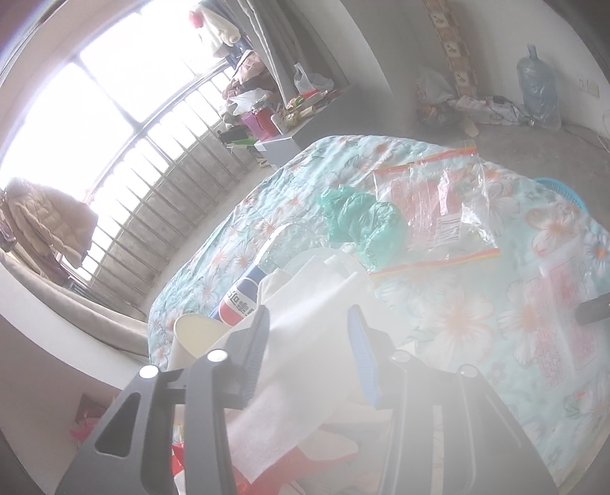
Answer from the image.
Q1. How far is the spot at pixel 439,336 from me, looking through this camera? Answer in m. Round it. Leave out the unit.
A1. 0.15

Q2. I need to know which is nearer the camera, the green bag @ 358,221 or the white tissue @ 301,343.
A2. white tissue

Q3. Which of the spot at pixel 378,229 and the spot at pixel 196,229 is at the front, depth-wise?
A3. spot at pixel 378,229

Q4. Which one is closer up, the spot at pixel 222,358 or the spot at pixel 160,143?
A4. spot at pixel 222,358

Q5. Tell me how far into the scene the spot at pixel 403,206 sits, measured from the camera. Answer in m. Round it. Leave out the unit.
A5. 0.23

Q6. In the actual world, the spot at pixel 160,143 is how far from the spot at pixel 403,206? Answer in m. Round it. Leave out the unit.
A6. 2.13

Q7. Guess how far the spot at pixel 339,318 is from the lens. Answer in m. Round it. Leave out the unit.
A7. 0.12

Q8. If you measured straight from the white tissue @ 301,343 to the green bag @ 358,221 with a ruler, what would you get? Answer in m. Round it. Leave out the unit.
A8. 0.13

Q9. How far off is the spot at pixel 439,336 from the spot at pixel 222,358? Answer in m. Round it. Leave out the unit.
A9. 0.16

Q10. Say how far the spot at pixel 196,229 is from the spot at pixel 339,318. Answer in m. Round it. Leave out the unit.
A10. 2.17

